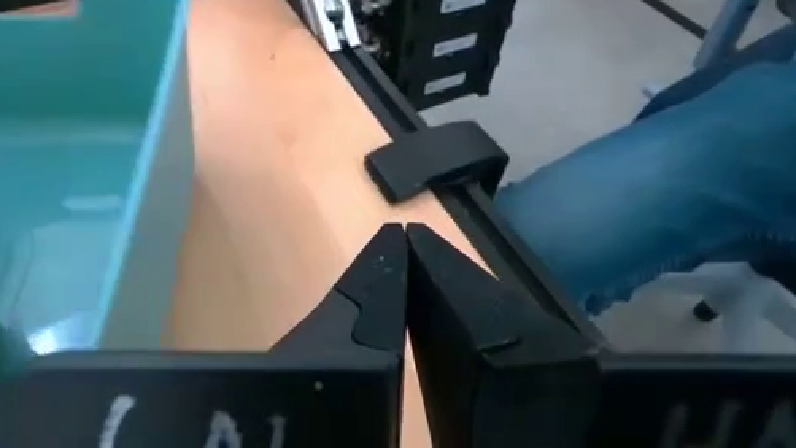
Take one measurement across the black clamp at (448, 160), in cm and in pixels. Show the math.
Physical size ≈ 6.2 cm
Edge pixels: (366, 167), (507, 155)
Size in the image = sqrt((507 - 366)^2 + (167 - 155)^2) = 142 px
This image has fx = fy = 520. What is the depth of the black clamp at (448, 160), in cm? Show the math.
Distance from the camera = focal length * physical size / size in the image = 520 * 6.2 / 142 = 22.7 cm
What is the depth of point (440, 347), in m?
0.077
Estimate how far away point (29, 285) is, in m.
0.176
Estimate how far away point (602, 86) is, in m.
1.447
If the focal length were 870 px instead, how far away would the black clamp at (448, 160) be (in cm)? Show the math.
Distance from the camera = focal length * physical size / size in the image = 870 * 6.2 / 142 = 38.0 cm
